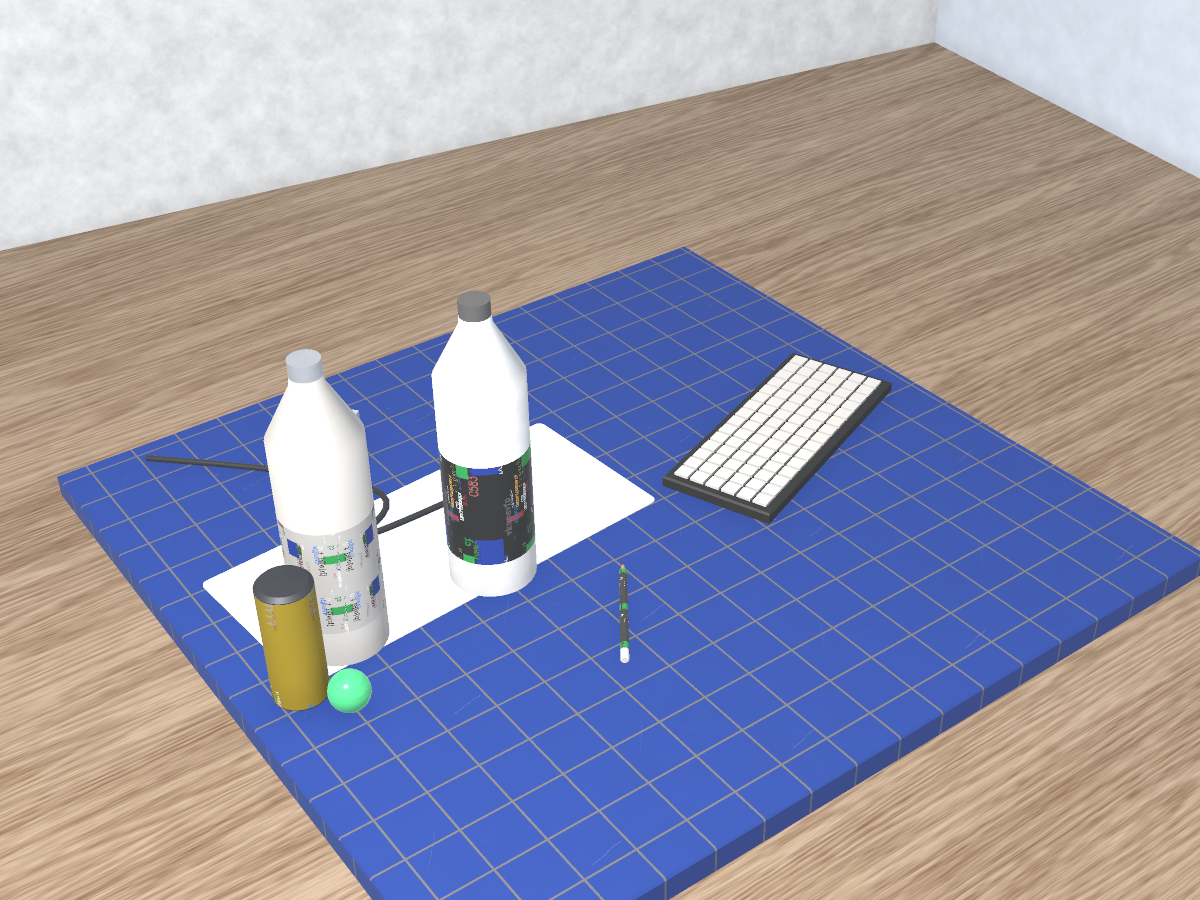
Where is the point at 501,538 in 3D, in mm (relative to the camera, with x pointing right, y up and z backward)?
(-95, -85, -1541)

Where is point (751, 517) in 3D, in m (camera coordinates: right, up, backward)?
(0.158, -0.071, -1.675)

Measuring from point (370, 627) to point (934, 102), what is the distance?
10.535ft

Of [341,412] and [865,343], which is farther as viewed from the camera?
[865,343]

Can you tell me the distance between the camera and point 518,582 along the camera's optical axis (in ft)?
5.19

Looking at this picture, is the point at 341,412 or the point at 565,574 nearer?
the point at 341,412

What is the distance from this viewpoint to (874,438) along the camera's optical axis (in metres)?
1.79

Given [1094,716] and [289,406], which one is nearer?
[289,406]

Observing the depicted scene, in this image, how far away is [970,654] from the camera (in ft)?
4.92

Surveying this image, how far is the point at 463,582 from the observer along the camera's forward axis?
5.188 feet

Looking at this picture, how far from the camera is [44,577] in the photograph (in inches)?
106.61

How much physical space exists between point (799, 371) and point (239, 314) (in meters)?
1.86

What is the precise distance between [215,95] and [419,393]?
211.8cm

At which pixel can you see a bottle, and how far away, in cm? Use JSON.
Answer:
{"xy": [328, 509], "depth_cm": 139.8}

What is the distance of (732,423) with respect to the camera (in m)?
1.79

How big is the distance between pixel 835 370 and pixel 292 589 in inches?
30.27

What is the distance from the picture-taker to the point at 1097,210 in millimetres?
3757

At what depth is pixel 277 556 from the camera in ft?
5.38
